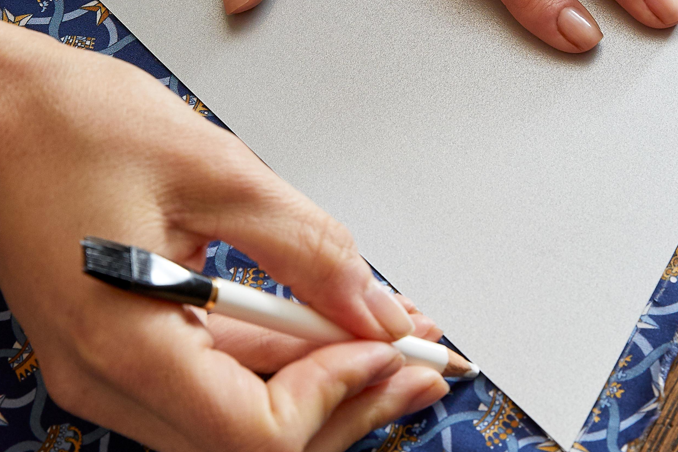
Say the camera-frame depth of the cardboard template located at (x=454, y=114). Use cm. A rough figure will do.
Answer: 44 cm
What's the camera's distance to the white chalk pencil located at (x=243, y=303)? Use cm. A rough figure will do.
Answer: 39 cm
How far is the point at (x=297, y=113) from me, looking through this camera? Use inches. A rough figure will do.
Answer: 18 in
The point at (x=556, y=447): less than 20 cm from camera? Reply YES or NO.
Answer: NO
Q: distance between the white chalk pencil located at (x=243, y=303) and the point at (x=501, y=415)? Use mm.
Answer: 79 mm
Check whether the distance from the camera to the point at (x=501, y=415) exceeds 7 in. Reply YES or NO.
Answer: YES
